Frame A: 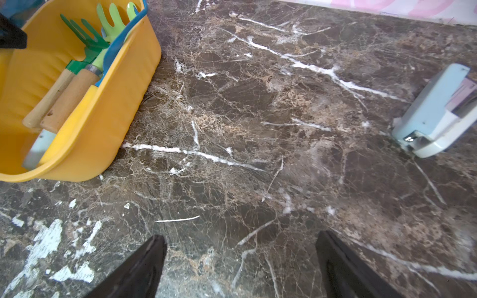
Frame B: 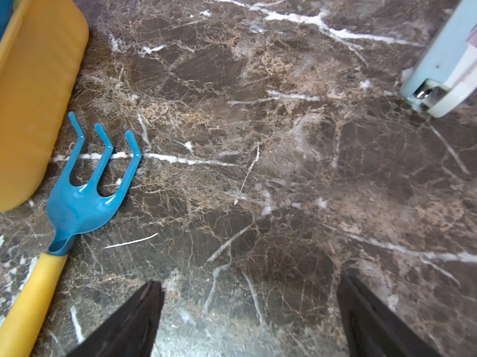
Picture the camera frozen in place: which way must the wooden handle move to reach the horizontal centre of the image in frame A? right
